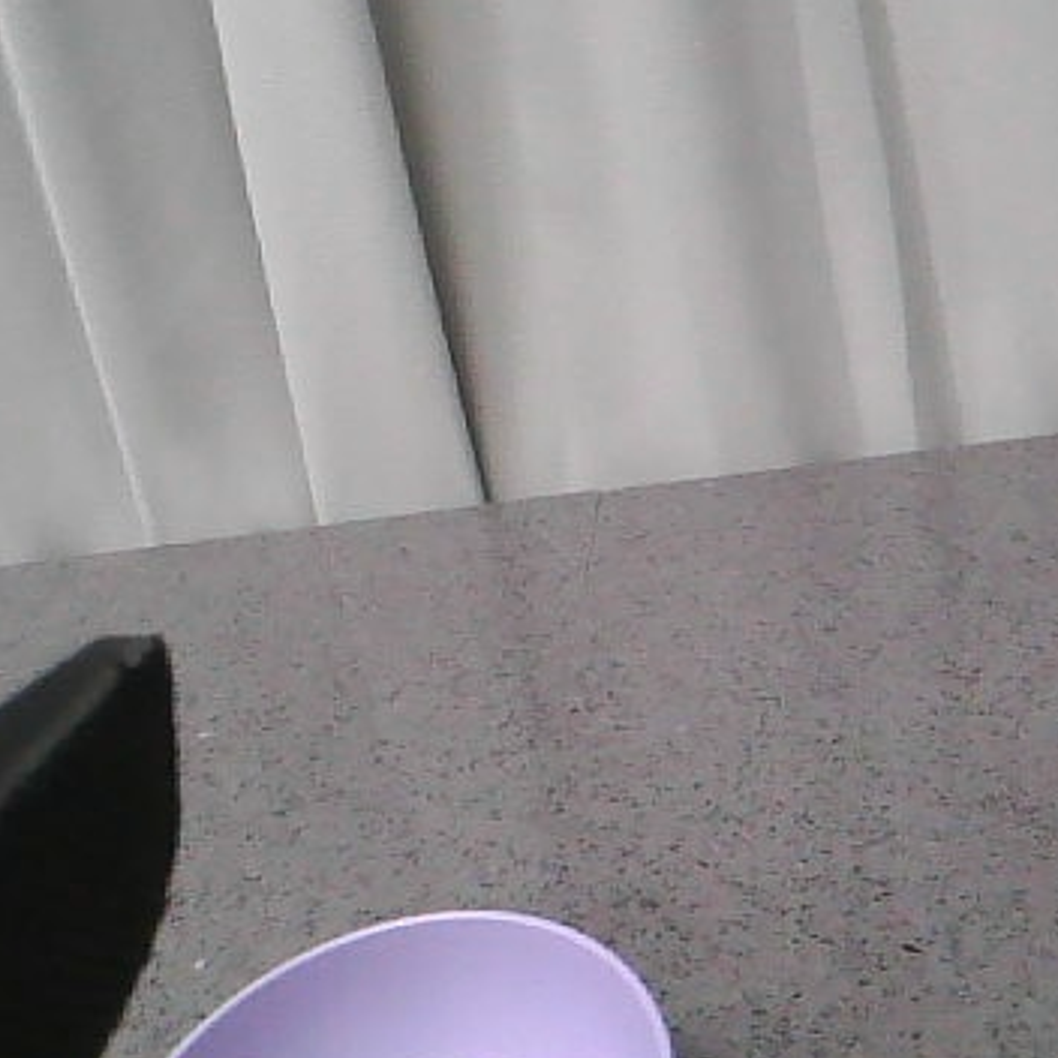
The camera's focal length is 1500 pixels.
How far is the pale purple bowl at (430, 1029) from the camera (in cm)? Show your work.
True size ≈ 12.1 cm
Edges: (196, 1029), (665, 1029)
Apparent size = 665 - 196 = 469 px
Depth = focal length * true size / apparent size = 1500 * 12.1 / 469 = 38.7 cm
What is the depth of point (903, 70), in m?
0.74
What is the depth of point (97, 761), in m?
0.10
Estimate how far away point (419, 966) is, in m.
0.41
